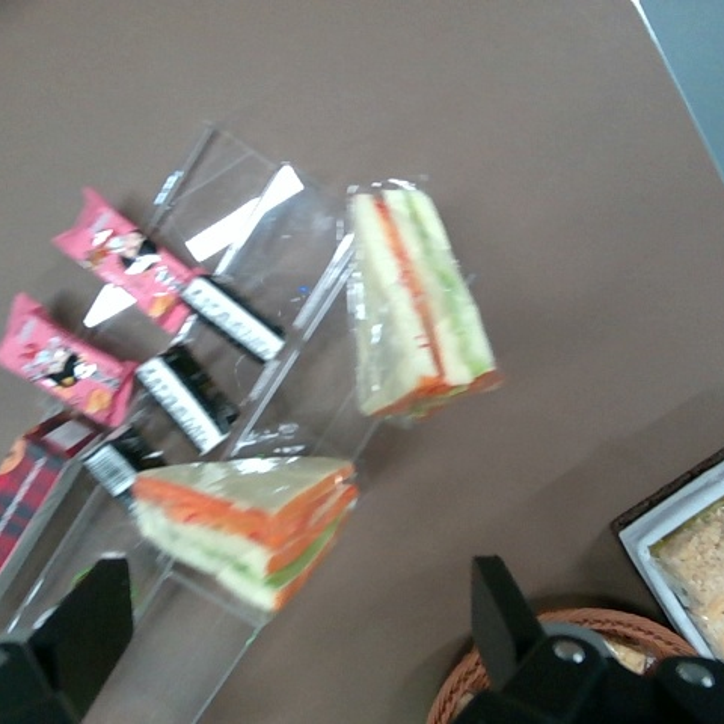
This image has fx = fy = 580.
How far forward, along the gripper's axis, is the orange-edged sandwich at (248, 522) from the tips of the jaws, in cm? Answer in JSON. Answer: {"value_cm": 15.3}
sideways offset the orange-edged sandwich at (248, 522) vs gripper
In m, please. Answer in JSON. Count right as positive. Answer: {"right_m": -0.042}
